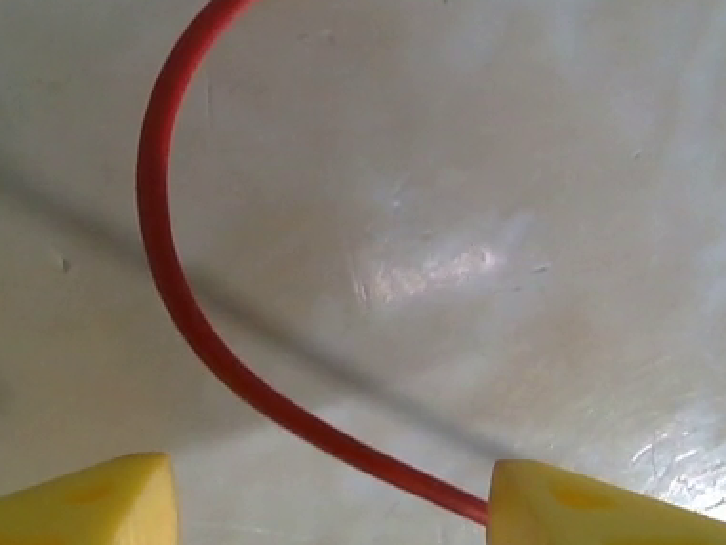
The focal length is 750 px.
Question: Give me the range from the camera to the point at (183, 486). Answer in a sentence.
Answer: The range from the camera to the point at (183, 486) is 105mm.

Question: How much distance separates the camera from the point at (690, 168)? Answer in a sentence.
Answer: The point at (690, 168) appears at a camera distance of 120mm.

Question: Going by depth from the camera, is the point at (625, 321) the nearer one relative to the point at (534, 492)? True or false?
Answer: false

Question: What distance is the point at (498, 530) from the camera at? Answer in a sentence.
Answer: Along the camera's viewing axis, the point at (498, 530) is 93mm out.

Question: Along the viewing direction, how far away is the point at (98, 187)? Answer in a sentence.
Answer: From where the picture was taken, the point at (98, 187) is about 85mm away.

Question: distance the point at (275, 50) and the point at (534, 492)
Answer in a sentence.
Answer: From the point at (275, 50) to the point at (534, 492) it is 58mm.

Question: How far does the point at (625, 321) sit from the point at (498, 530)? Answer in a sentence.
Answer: Measured in 3D, the distance from the point at (498, 530) to the point at (625, 321) is 49mm.

